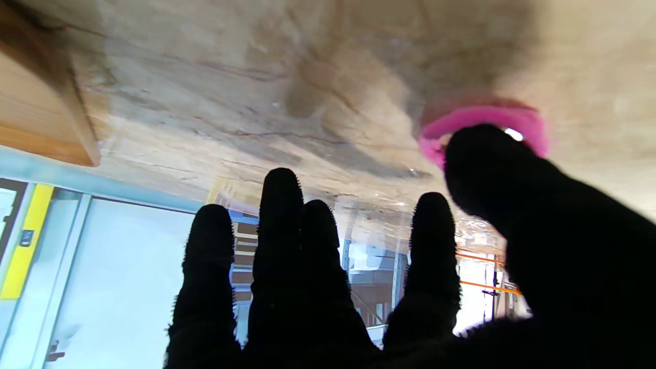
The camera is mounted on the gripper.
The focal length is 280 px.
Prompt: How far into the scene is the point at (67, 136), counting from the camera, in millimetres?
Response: around 184 millimetres

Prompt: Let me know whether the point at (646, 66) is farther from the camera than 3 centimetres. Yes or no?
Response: yes

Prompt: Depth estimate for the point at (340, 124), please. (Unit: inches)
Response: around 4.3 inches

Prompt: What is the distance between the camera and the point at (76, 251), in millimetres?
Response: around 371 millimetres

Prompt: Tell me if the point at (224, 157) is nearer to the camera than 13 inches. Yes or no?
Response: yes

